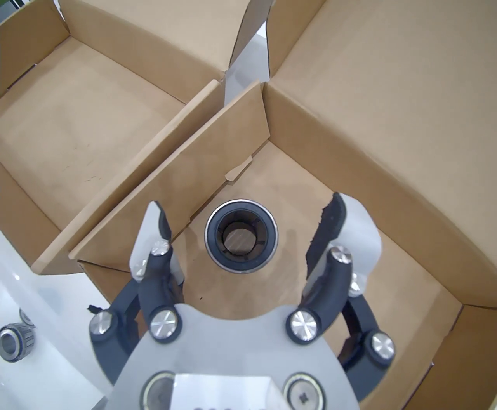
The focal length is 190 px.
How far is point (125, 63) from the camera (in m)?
0.230
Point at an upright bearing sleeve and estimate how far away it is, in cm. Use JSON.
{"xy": [241, 266], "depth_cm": 11.9}
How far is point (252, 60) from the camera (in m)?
0.236
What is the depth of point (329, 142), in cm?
15.3
